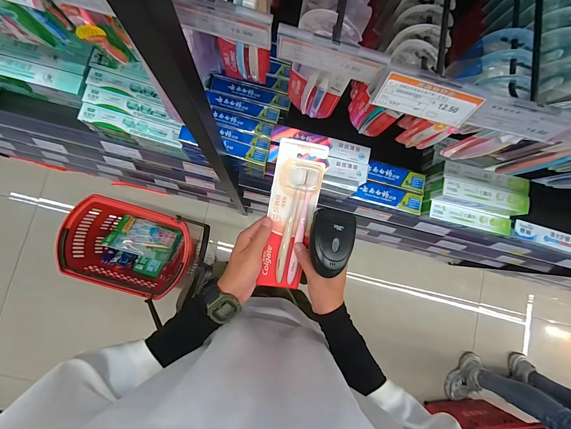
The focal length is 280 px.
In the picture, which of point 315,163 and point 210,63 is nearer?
point 315,163

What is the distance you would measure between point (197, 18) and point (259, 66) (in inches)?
8.17

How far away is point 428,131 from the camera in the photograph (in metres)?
0.431

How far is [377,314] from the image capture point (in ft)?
5.913

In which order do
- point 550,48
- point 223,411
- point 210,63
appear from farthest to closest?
1. point 210,63
2. point 550,48
3. point 223,411

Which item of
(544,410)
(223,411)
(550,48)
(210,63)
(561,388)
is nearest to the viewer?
(223,411)

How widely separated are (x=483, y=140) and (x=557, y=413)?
1.360 meters

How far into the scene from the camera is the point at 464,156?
0.478 m

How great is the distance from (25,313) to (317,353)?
166.1cm

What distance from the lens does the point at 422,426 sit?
0.363 metres

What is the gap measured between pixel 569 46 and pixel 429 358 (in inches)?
66.73

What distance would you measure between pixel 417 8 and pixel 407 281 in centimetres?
171.6

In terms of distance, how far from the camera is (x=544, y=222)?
1085 millimetres

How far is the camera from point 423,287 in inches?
67.15

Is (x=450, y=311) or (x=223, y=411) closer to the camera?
(x=223, y=411)

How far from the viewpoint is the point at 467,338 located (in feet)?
4.957

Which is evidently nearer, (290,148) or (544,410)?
(290,148)

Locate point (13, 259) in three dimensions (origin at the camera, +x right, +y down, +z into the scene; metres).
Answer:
(-1.283, 0.212, 1.349)

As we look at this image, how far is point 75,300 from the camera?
4.975 ft

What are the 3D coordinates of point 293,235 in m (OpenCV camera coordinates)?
(0.013, 0.032, 0.421)

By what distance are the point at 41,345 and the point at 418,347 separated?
6.628ft

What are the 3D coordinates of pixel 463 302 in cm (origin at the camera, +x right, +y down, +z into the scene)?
(104.8, 51.8, 160.8)

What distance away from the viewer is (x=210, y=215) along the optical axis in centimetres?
144.6
